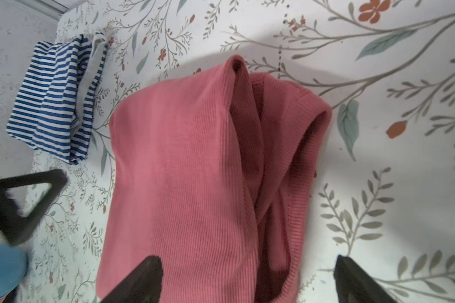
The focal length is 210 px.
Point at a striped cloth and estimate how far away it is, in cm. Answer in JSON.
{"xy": [50, 120], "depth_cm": 32.6}
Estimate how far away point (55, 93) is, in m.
0.34
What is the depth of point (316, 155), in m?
0.13
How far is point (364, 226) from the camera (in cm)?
11.9
